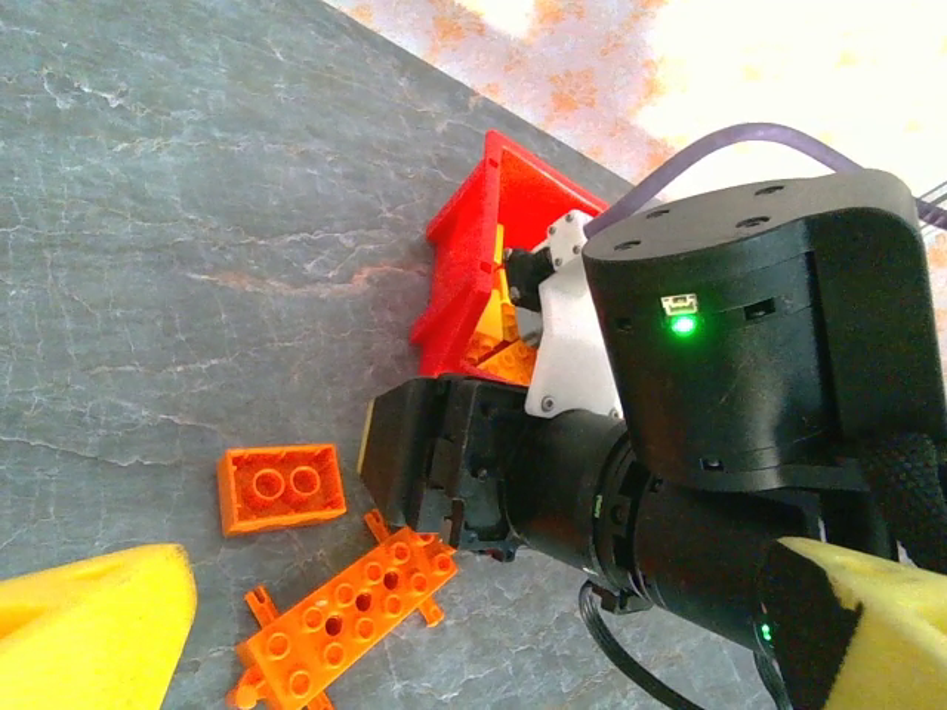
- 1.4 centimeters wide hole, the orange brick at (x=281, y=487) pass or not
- no
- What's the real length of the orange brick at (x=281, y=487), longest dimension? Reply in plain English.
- At its longest, the orange brick at (x=281, y=487) measures roughly 5.0 centimeters.
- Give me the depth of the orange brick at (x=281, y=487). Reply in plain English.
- Measured from the camera, the orange brick at (x=281, y=487) is 24.5 centimeters away.
